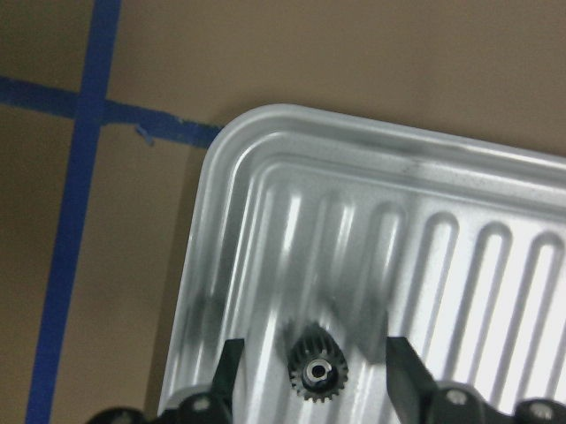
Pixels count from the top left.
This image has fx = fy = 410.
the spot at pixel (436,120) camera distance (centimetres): 15.2
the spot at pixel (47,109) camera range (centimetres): 15.5
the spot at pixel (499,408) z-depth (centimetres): 15.6
